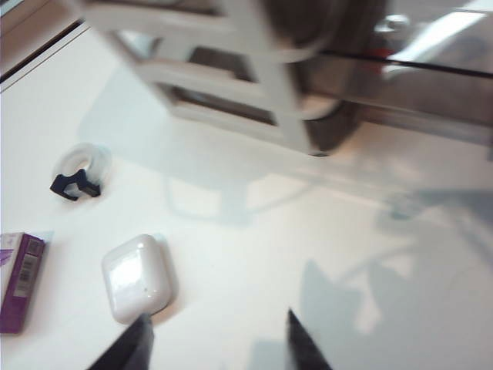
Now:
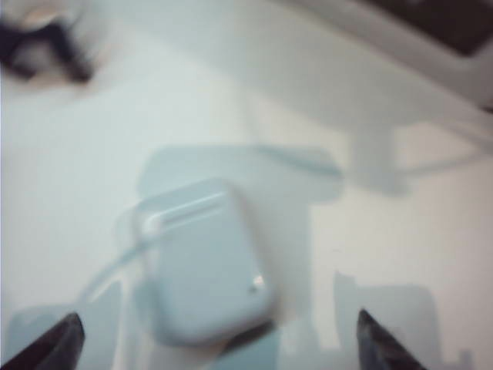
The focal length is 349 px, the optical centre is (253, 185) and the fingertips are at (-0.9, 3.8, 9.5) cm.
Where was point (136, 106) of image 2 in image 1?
[117, 202]
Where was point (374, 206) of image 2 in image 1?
[232, 234]
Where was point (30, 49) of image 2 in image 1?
[72, 185]
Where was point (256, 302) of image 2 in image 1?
[147, 296]
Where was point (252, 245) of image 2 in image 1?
[152, 267]
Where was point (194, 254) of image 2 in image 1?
[126, 276]
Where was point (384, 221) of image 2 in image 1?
[236, 242]
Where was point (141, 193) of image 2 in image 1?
[109, 248]
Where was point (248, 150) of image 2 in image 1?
[169, 214]
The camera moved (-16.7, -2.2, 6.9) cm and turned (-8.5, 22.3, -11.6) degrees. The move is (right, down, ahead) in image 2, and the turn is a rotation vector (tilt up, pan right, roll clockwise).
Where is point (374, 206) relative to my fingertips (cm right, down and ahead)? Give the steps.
Match in image 1: (232, 234)
Lens distortion: small
Corrected for the turn = (232, 234) rotated by (8.5, -22.3, 11.6) degrees = (81, 164)
Shift in x = 81 - 374 = -293 px
Pixels from centre = 81 - 253 = -172 px
Depth = (focal length · move right - pixels from centre · move ahead) / shift = (349 · (-16.7) - (-172) · 6.9) / (-293) = (-5828.3 - (-1186.8)) / (-293) = -4641.5 / (-293) = 15.8 cm
Right of the camera = (x - centre x) · depth / focal length = (374 - 253) · 15.8 / 349 = 5.5 cm
Down from the camera = (y - centre y) · depth / focal length = (206 - 185) · 15.8 / 349 = 1.0 cm
From the fingertips = (right, down, depth) - fingertips = (5.5, 1.0, 15.8) - (-0.9, 3.8, 9.5) = (6.4, -2.8, 6.3) cm
Between the fingers? no
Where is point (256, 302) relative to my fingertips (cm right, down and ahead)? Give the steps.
Match in image 1: (147, 296)
Lens distortion: small
Corrected for the turn = (147, 296) rotated by (8.5, -22.3, 11.6) degrees = (-44, 217)
Shift in x = -44 - 256 = -300 px
Pixels from centre = -44 - 253 = -297 px
Depth = (focal length · move right - pixels from centre · move ahead) / shift = (349 · (-16.7) - (-297) · 6.9) / (-300) = (-5828.3 - (-2049.3)) / (-300) = -3779 / (-300) = 12.6 cm
Right of the camera = (x - centre x) · depth / focal length = (256 - 253) · 12.6 / 349 = 0.1 cm
Down from the camera = (y - centre y) · depth / focal length = (302 - 185) · 12.6 / 349 = 4.2 cm
From the fingertips = (right, down, depth) - fingertips = (0.1, 4.2, 12.6) - (-0.9, 3.8, 9.5) = (1.0, 0.4, 3.1) cm
Between the fingers? no
